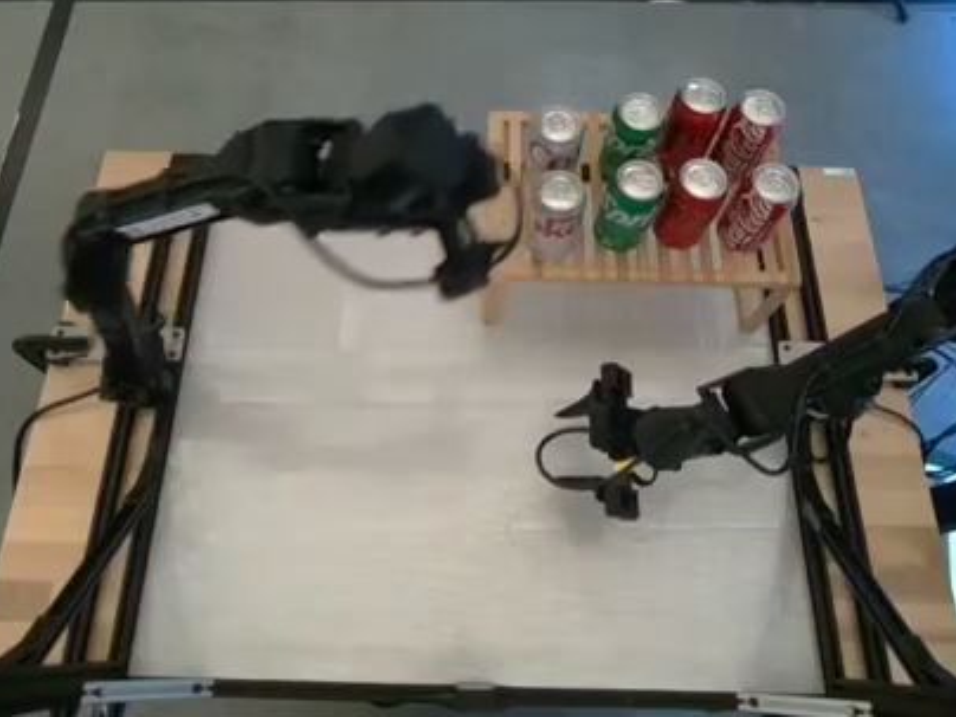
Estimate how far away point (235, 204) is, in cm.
57.2
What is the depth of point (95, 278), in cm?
66.3
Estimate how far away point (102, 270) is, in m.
0.66
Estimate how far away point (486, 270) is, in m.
0.67
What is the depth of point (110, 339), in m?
0.83
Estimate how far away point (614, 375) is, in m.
0.91
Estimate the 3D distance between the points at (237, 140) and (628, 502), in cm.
57.2
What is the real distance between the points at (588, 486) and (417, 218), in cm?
42.0
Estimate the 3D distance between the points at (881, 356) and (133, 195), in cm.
68.7
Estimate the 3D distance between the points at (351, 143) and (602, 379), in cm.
46.8
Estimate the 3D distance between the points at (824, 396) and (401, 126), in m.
0.66
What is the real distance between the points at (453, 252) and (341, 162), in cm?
15.0
